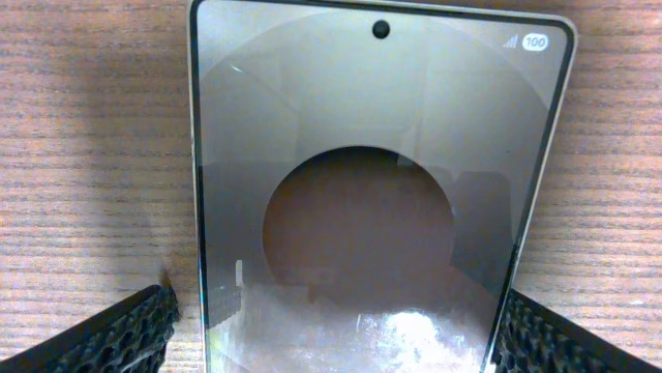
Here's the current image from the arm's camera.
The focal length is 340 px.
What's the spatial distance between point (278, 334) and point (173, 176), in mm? around 53 mm
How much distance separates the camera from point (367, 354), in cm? around 9.9 cm
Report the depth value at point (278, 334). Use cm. around 9.7 cm
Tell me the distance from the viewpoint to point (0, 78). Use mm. around 79 mm
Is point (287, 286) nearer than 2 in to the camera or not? no
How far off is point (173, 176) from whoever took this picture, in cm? around 8.6 cm
